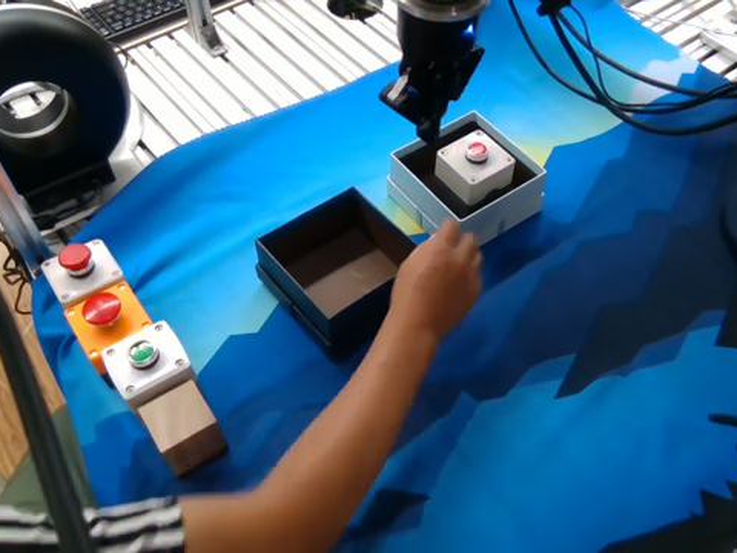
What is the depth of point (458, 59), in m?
0.68
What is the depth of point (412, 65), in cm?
65.0
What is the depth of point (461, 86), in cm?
72.6
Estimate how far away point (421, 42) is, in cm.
62.7
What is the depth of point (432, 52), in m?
0.63
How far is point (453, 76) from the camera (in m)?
0.69
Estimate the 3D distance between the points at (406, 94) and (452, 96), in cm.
7.3
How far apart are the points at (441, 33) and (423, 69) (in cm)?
5.1
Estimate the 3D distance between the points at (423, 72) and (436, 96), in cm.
3.7
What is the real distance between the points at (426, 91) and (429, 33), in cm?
7.8
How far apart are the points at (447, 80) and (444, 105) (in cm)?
3.5
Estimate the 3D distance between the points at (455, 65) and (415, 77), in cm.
4.6
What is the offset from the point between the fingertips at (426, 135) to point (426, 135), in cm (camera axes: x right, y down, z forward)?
0.0, 0.3, -1.4
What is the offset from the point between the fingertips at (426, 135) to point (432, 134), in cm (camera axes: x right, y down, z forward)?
0.6, 0.1, -1.6
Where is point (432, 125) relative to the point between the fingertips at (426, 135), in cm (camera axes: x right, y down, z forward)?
0.6, -0.6, -2.8
